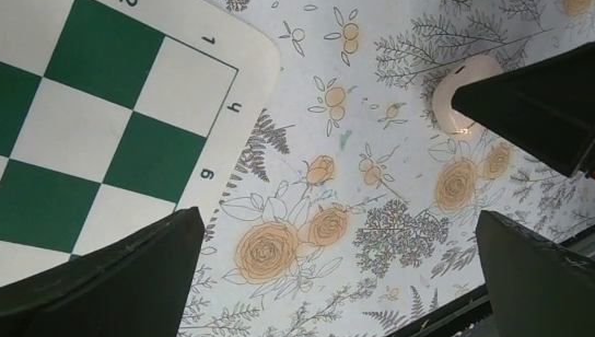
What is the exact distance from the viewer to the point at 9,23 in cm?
19.0

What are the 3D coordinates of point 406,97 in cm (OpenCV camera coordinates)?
(6.8, -4.4, 28.7)

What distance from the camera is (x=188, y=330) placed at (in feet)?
0.910

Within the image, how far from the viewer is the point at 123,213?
23.6 cm

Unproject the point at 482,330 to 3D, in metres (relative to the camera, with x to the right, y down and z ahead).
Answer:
(0.169, 0.148, 0.415)

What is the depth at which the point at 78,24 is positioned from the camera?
0.655 ft

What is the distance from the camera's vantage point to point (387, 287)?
1.114 ft

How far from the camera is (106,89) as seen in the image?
0.699 ft

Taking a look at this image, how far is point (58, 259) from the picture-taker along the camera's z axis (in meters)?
0.230

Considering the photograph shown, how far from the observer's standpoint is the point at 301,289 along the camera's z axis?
303 mm

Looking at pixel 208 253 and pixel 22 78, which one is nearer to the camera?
pixel 22 78

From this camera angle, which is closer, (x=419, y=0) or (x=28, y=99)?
(x=28, y=99)

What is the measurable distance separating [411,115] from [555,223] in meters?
0.219

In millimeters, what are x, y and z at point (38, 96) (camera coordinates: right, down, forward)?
(-106, -30, 203)

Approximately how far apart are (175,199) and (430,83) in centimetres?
16.8

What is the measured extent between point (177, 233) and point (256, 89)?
126 millimetres

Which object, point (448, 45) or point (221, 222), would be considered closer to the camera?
point (221, 222)

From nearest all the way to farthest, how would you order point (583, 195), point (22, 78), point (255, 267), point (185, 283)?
point (185, 283) → point (22, 78) → point (255, 267) → point (583, 195)

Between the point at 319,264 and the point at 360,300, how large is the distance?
5.2 centimetres

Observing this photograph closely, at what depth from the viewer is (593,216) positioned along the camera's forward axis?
437 millimetres

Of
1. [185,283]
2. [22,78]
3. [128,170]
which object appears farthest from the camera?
[128,170]

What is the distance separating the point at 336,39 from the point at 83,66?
0.404 ft

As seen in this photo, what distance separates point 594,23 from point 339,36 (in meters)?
0.229
